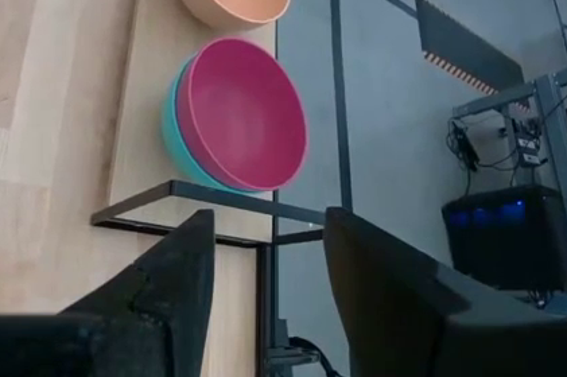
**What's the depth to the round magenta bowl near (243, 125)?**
around 458 mm

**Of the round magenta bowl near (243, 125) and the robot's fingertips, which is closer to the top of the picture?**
the round magenta bowl near (243, 125)

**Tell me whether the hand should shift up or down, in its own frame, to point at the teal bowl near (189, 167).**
down

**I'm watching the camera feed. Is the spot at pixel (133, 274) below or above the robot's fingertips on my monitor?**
below

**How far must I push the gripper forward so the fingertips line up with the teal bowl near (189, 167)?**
around 270 mm

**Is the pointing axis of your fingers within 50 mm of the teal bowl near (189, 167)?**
no

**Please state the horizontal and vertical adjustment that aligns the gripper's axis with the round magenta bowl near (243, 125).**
right: 7 mm; down: 81 mm

